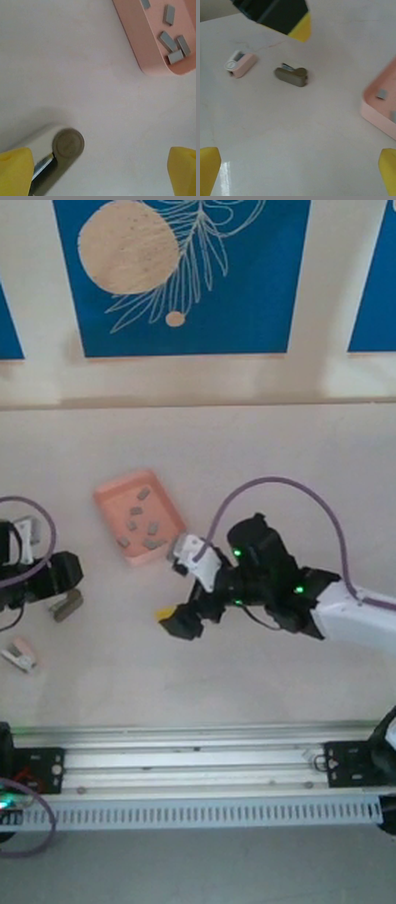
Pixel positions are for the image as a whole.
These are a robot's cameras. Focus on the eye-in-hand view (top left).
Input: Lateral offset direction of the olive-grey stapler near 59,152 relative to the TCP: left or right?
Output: left
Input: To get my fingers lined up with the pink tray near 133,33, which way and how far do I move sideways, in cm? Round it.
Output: right by 4 centimetres
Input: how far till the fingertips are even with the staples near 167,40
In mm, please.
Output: 173 millimetres
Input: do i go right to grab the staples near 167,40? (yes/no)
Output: yes
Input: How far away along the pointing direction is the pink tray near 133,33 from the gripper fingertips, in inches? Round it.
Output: 6 inches
